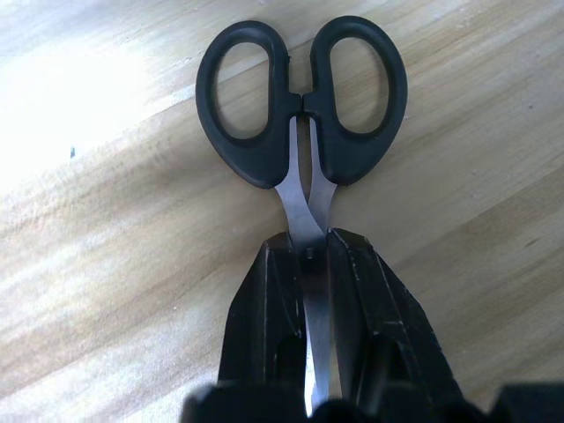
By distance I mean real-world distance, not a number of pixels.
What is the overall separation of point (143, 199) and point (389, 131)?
8.2 centimetres

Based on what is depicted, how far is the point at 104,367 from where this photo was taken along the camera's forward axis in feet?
0.353

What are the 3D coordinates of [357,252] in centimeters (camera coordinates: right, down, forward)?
(1.8, 0.9, 8.2)

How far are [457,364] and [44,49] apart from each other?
172mm

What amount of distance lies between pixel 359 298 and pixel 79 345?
0.299 ft

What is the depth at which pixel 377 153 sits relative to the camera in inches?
4.32

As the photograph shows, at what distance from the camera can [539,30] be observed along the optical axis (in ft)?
0.405

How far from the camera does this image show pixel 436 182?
11.6cm

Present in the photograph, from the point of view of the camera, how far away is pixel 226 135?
11.1 centimetres

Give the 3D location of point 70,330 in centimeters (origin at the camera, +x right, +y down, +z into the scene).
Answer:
(-6.6, 3.7, 10.8)

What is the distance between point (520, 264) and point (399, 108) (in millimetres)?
66

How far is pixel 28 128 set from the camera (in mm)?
114

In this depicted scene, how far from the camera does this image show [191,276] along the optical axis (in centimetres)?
11.1

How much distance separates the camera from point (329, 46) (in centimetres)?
11.4

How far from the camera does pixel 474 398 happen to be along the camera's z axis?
10.9 centimetres

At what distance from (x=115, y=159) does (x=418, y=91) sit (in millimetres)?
104

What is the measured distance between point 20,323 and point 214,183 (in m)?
0.075

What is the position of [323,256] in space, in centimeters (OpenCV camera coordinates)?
(1.2, 1.2, 10.0)
